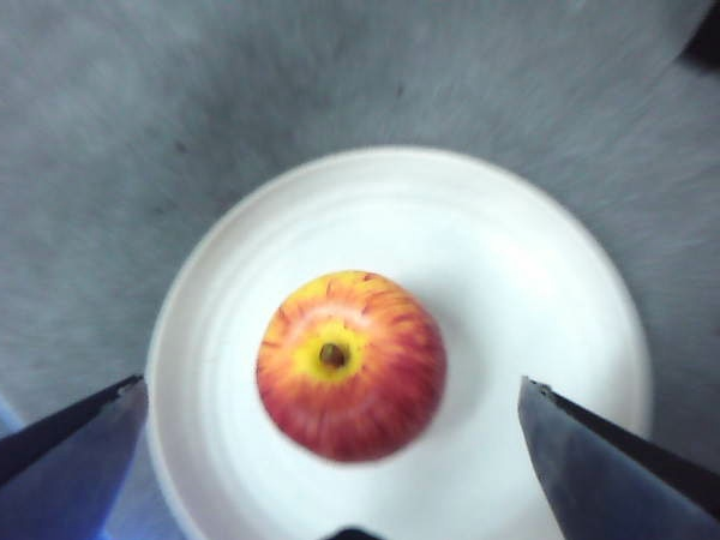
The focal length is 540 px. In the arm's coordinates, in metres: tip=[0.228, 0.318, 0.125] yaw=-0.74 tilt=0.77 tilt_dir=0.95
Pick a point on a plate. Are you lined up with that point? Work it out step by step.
Plate: at (528, 276)
Going straight down, the gripper lands at: (373, 444)
Error right in the picture ≈ 0.072 m
Error up in the picture ≈ 0.070 m
Picture right, in the arm's axes = (cos(yaw), sin(yaw)) = (cos(-0.74), sin(-0.74)) = (0.738, -0.674)
Picture up, in the arm's axes = (-sin(yaw), cos(yaw)) = (0.674, 0.738)
Move = error right × picture right + error up × picture up = 0.072 × (0.738, -0.674) + 0.070 × (0.674, 0.738) = (0.100, 0.003) m
Target = tip + move = (0.228, 0.318) + (0.100, 0.003) = (0.328, 0.321) m
Distance to move = √(0.100² + 0.003²) = 0.100 m
Lined up (within 0.02 m)? 0.100 ≥ 0.02, so no
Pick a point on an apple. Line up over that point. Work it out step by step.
Apple: at (351, 361)
Going straight down, the gripper lands at: (373, 444)
Error right in the picture ≈ -0.002 m
Error up in the picture ≈ 0.018 m
Picture right, in the arm's axes = (cos(yaw), sin(yaw)) = (cos(-0.74), sin(-0.74)) = (0.738, -0.674)
Picture up, in the arm's axes = (-sin(yaw), cos(yaw)) = (0.674, 0.738)
Move = error right × picture right + error up × picture up = -0.002 × (0.738, -0.674) + 0.018 × (0.674, 0.738) = (0.011, 0.015) m
Target = tip + move = (0.228, 0.318) + (0.011, 0.015) = (0.239, 0.333) m
Distance to move = √(0.011² + 0.015²) = 0.019 m
Lined up already (within 0.02 m)? 0.019 < 0.02, so yes
